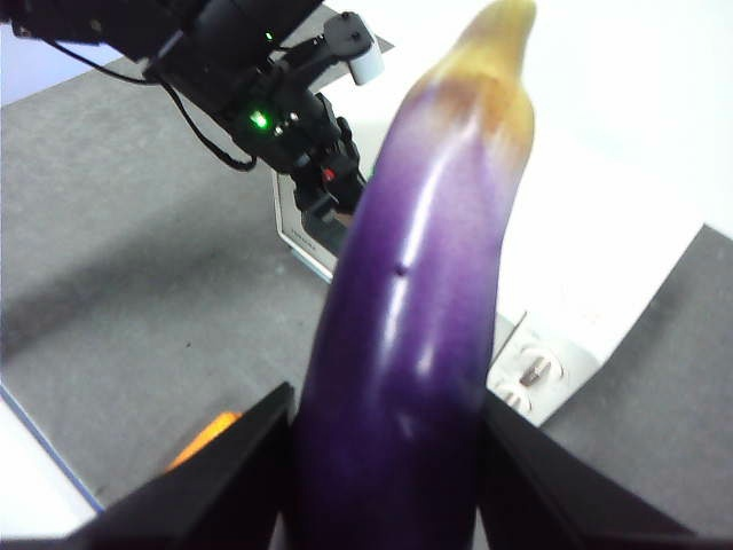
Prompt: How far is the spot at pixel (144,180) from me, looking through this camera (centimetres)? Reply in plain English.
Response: From the lens, the spot at pixel (144,180) is about 68.3 cm away.

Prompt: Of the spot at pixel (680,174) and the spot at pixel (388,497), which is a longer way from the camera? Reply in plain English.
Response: Between the spot at pixel (680,174) and the spot at pixel (388,497), the greater distance from the camera belongs to the spot at pixel (680,174).

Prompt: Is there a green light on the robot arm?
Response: Yes, a small green light is glowing on the black robot arm.

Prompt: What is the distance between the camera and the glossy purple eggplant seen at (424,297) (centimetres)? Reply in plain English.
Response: The glossy purple eggplant seen at (424,297) sits 9.9 cm from the camera.

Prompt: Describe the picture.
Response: A black gripper holds a shiny purple eggplant above a grey surface, with a white appliance-like object, a small orange item and another black robot arm behind it.

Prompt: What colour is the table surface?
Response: Dark grey

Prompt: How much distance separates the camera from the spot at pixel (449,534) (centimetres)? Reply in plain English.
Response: The spot at pixel (449,534) sits 9.6 cm from the camera.

